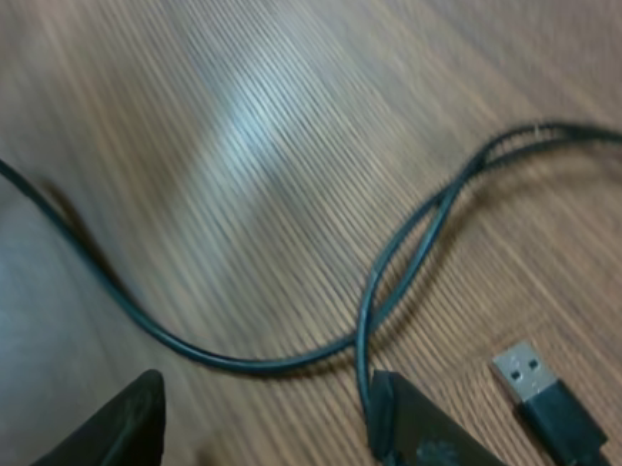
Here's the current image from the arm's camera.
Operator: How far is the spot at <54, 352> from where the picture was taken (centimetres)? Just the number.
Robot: 12.5
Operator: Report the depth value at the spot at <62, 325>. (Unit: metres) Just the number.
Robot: 0.127
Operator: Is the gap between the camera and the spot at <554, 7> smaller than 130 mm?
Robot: no
